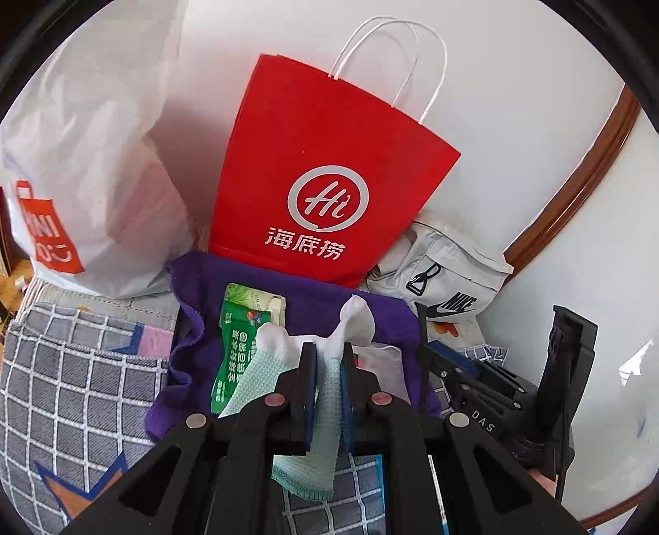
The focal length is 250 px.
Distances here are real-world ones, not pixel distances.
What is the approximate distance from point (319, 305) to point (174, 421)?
0.24 metres

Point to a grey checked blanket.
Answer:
(74,395)

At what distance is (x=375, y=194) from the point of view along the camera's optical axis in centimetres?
25.3

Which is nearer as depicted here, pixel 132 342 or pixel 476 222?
pixel 132 342

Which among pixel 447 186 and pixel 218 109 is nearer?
pixel 218 109

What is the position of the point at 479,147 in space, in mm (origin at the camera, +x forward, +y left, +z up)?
(332, -268, 242)

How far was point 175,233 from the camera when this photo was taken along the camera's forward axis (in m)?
0.24

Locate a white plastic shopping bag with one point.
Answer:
(91, 165)

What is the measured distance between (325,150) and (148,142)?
161mm

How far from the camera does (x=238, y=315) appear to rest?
263 mm

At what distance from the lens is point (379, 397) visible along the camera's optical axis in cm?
7.8

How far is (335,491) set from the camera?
213 millimetres

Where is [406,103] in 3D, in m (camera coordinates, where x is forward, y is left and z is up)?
(0.271, -0.113, 0.252)

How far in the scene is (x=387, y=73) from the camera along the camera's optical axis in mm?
232

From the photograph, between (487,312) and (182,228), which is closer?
(182,228)

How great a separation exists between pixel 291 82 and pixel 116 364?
1.032ft

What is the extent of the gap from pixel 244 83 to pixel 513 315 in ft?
2.62

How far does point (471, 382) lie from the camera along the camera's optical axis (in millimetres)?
165

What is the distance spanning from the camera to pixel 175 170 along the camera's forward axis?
279mm

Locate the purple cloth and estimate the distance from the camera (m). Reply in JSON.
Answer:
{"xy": [297, 296], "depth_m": 0.339}
